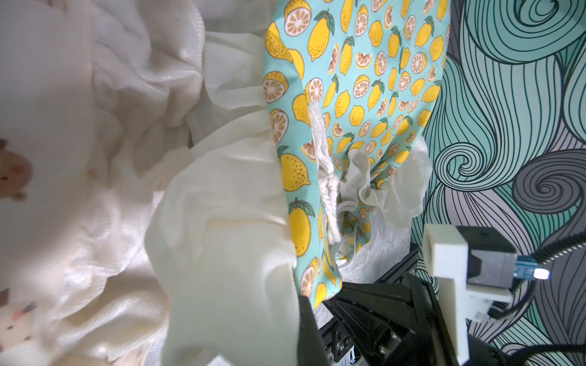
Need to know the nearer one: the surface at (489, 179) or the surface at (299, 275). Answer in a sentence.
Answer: I'd say the surface at (299, 275).
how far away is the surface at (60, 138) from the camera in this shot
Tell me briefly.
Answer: Somewhere near 9.3 cm.
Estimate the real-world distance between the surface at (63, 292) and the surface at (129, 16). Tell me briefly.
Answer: approx 14.6 cm
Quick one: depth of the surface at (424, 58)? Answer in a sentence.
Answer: I'd say 25.4 cm.
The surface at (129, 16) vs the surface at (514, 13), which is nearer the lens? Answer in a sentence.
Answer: That's the surface at (129, 16).
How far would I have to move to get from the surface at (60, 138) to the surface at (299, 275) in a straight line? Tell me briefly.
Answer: roughly 12.2 cm
